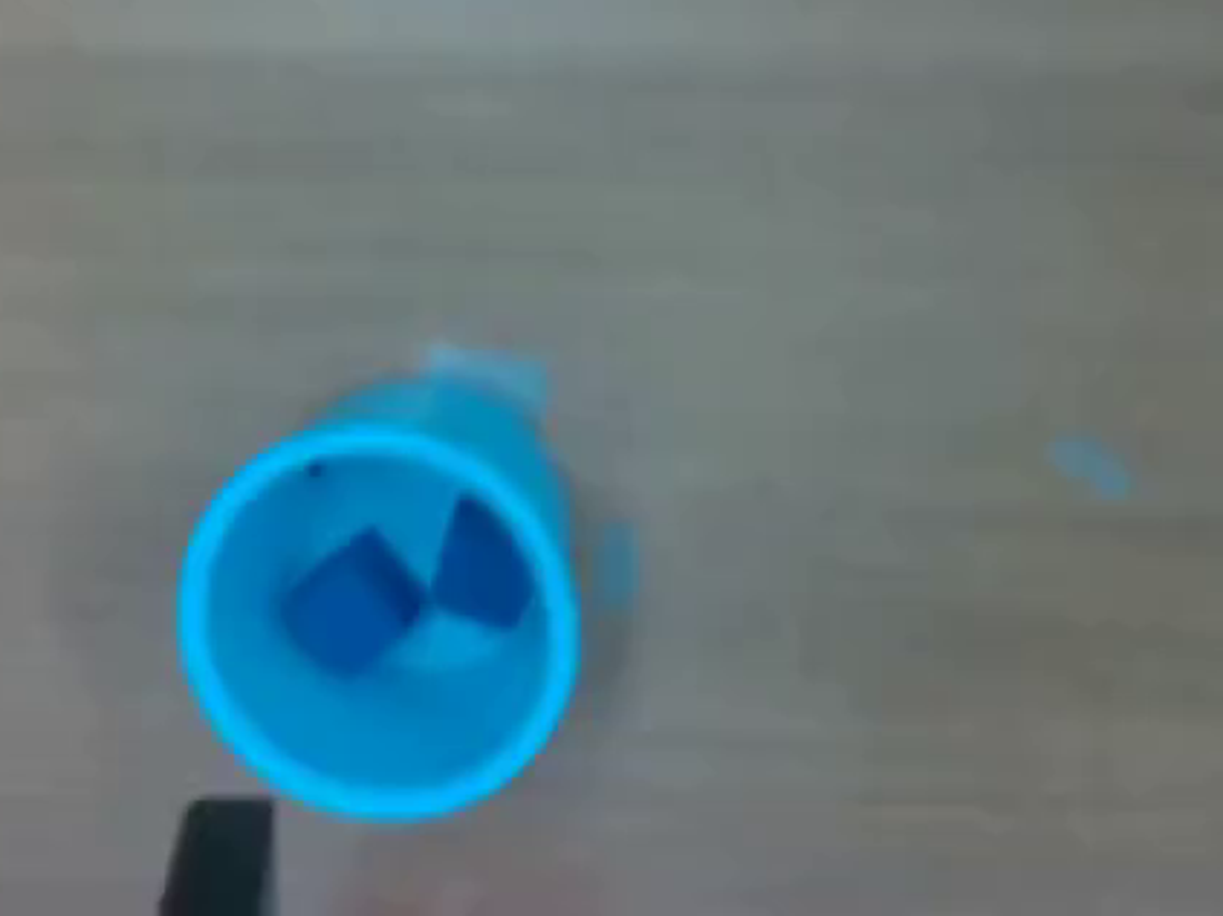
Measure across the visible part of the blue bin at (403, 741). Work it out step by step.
Physical size ≈ 9.9 cm
Edges: (177, 624), (573, 580)
Apparent size = √((573 − 177)² + (624 − 580)²) = 398 px
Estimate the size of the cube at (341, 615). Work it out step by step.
Physical size ≈ 3.6 cm
Edges: (305, 652), (399, 558)
Apparent size = √((399 − 305)² + (652 − 558)²) = 133 px
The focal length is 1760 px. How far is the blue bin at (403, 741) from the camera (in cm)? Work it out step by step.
Depth = focal length × physical size ÷ apparent size = 1760 × 9.9 ÷ 398 = 43.8 cm
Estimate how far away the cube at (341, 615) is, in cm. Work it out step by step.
Depth = focal length × physical size ÷ apparent size = 1760 × 3.6 ÷ 133 = 47.6 cm
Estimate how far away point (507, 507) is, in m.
0.42
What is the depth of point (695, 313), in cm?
47.4
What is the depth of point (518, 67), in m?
0.47
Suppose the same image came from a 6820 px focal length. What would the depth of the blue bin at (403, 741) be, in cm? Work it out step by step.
Depth = focal length × physical size ÷ apparent size = 6820 × 9.9 ÷ 398 = 169.6 cm
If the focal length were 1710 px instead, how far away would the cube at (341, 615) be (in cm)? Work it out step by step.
Depth = focal length × physical size ÷ apparent size = 1710 × 3.6 ÷ 133 = 46.3 cm
